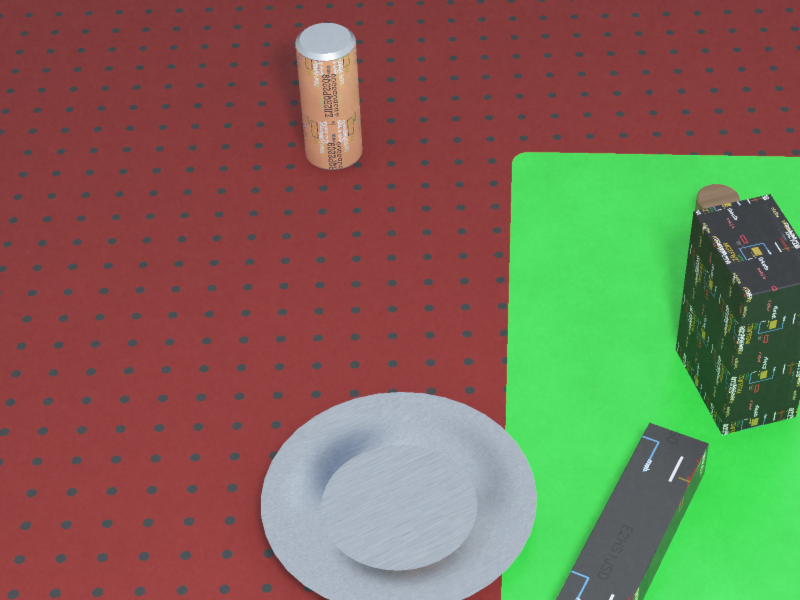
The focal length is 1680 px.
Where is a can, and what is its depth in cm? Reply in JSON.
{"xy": [329, 95], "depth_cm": 147.9}
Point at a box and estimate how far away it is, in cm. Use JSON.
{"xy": [742, 313], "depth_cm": 121.4}
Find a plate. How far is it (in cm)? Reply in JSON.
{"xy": [398, 500], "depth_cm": 127.5}
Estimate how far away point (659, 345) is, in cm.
138.3
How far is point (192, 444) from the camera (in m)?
1.32
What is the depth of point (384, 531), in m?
1.25
